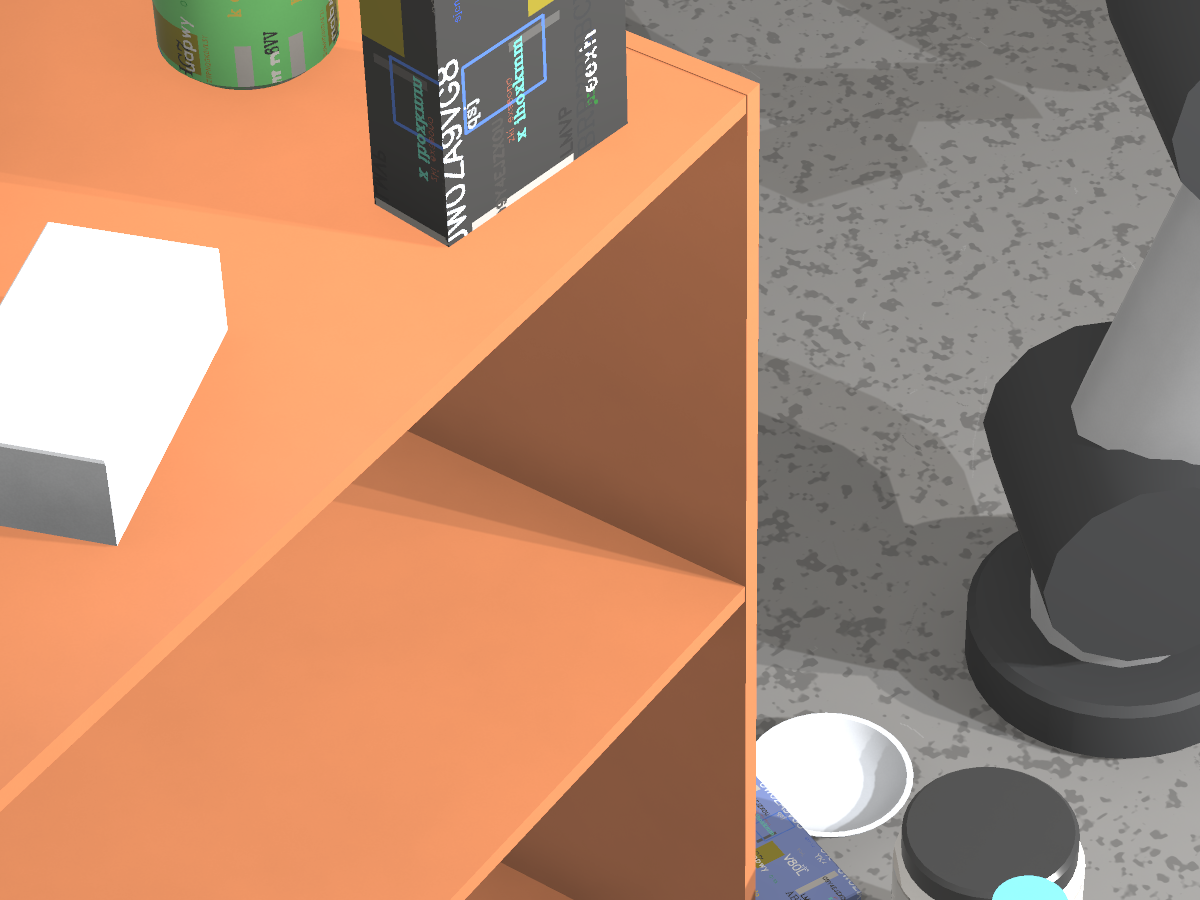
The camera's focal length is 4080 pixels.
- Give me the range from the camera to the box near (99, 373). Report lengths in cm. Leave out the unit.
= 131
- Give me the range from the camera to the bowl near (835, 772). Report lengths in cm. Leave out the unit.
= 190
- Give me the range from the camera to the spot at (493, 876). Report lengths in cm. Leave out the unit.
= 186
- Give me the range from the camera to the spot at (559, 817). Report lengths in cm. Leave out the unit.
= 181
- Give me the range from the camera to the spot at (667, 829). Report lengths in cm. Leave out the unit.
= 177
